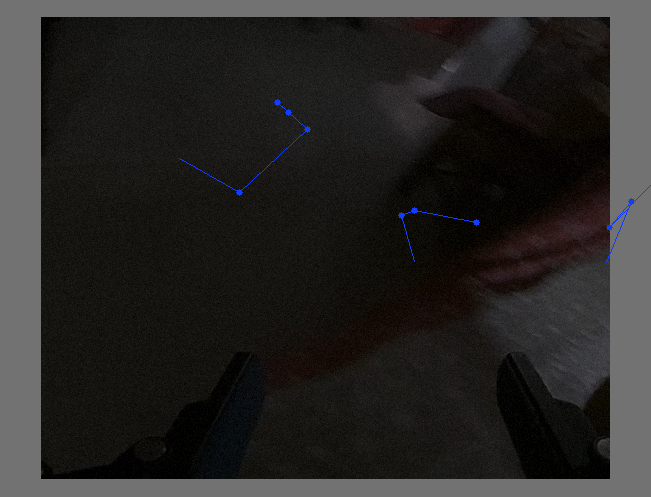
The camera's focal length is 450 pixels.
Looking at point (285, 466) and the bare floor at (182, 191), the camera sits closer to point (285, 466).
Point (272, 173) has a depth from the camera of 981 mm.
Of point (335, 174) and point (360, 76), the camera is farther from point (360, 76).
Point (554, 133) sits 868 mm from the camera.
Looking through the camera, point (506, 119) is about 882 mm away.
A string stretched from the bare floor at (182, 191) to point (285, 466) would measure 662 mm.
